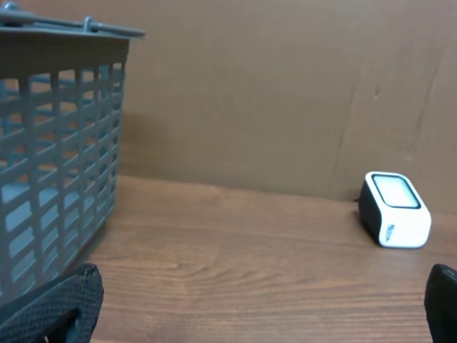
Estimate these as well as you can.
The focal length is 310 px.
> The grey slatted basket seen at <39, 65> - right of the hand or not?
No
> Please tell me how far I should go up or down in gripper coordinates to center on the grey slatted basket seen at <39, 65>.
4.6 centimeters up
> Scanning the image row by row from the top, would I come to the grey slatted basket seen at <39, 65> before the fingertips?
Yes
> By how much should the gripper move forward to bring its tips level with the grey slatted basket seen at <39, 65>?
Approx. 15.1 centimeters
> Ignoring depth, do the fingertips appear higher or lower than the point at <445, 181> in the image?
Lower
